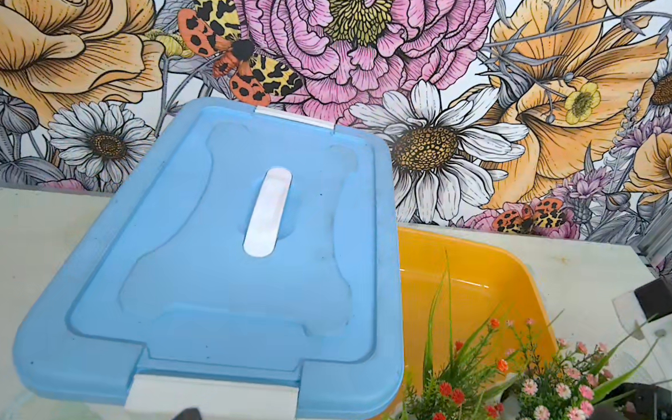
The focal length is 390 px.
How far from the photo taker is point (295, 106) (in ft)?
1.84

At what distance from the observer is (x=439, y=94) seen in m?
0.55

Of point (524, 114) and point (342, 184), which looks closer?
point (342, 184)

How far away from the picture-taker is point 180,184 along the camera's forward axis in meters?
0.37

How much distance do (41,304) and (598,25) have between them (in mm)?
652

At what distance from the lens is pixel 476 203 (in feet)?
2.22

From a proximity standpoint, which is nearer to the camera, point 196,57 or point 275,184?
point 275,184

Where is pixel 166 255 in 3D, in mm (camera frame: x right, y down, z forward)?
(-122, 32, 315)

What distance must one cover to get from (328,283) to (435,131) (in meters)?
0.36

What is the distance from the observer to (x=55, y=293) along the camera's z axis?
278 millimetres

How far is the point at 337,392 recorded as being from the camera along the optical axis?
252 mm

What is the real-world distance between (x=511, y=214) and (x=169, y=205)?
58.2 centimetres

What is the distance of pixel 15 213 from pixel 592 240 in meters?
0.96

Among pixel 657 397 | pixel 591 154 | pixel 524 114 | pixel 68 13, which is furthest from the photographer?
pixel 591 154

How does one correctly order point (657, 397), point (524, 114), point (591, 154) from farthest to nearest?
1. point (591, 154)
2. point (524, 114)
3. point (657, 397)

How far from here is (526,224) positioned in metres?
0.71

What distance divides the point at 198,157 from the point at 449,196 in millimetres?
423

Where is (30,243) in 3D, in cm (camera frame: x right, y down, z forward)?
(-35.1, 3.8, 52.5)

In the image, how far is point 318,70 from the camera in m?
0.53

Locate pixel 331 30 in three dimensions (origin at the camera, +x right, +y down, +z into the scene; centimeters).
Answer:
(-0.2, -21.2, 49.7)

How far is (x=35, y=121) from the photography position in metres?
0.57

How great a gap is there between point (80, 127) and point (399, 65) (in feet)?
1.40

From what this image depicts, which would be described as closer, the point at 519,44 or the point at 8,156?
the point at 519,44
